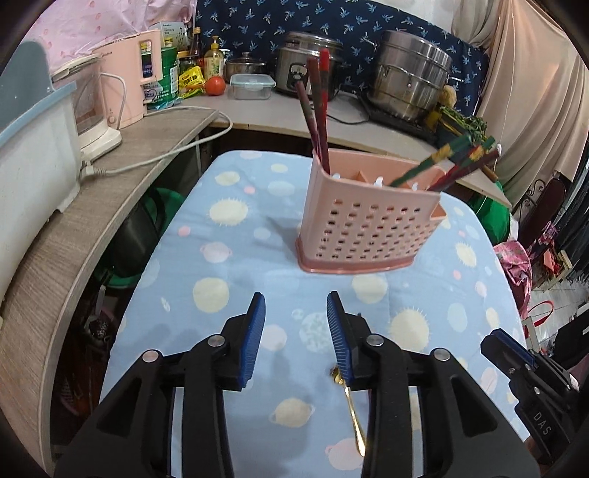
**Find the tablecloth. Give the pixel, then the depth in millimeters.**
<220, 279>, 269 mm

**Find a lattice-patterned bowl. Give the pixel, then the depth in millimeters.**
not found

